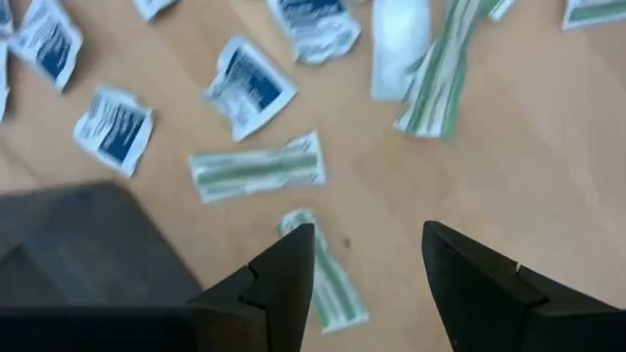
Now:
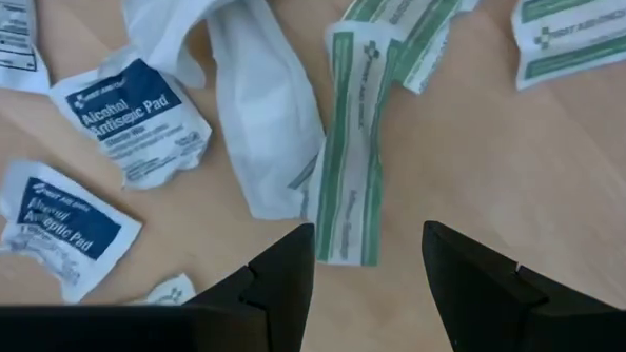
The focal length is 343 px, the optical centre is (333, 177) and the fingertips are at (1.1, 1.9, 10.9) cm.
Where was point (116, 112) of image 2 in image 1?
[305, 10]
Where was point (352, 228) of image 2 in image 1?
[437, 110]
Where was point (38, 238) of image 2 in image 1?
[230, 90]
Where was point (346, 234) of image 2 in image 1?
[433, 114]
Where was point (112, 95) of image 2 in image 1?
out of view
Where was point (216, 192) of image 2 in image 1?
[352, 75]
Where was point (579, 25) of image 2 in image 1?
out of view
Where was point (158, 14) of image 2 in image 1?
out of view
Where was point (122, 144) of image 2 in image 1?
[302, 32]
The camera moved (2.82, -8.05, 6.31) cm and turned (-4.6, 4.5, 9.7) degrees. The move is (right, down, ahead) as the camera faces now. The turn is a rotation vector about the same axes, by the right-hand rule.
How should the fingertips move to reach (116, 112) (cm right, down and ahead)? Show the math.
In image 1: (305, 10)
Lens distortion: small
Without the rotation = (305, 10) rotated by (4.6, -4.5, -9.7) degrees = (244, -18)
Parallax in y = -18 − 112 = -130 px
Pixels from centre = -18 − 177 = -195 px
Depth = (focal length × move down − pixels from centre × move ahead) ÷ parallax = (343 × (-8.05) − (-195) × 6.31) ÷ (-130) = (-2761.15 − (-1230.45)) ÷ (-130) = -1530.7 ÷ (-130) = 11.8 cm
Right of the camera = (x − centre x) × depth ÷ focal length = (116 − 333) × 11.8 ÷ 343 = -7.5 cm
Down from the camera = (y − centre y) × depth ÷ focal length = (112 − 177) × 11.8 ÷ 343 = -2.2 cm
From the fingertips = (right, down, depth) − fingertips = (-7.5, -2.2, 11.8) − (1.1, 1.9, 10.9) = (-8.6, -4.1, 0.9) cm
Between the fingers? no
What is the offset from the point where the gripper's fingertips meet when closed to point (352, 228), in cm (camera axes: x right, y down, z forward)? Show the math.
In image 1: (437, 110)
Lens distortion: small
Without the rotation = (437, 110) rotated by (4.6, -4.5, -9.7) degrees = (395, 68)
Parallax in y = 68 − 228 = -160 px
Pixels from centre = 68 − 177 = -109 px
Depth = (focal length × move down − pixels from centre × move ahead) ÷ parallax = (343 × (-8.05) − (-109) × 6.31) ÷ (-160) = (-2761.15 − (-687.79)) ÷ (-160) = -2073.36 ÷ (-160) = 13.0 cm
Right of the camera = (x − centre x) × depth ÷ focal length = (352 − 333) × 13.0 ÷ 343 = 0.7 cm
Down from the camera = (y − centre y) × depth ÷ focal length = (228 − 177) × 13.0 ÷ 343 = 1.9 cm
From the fingertips = (right, down, depth) − fingertips = (0.7, 1.9, 13.0) − (1.1, 1.9, 10.9) = (-0.4, 0.0, 2.1) cm
Between the fingers? no
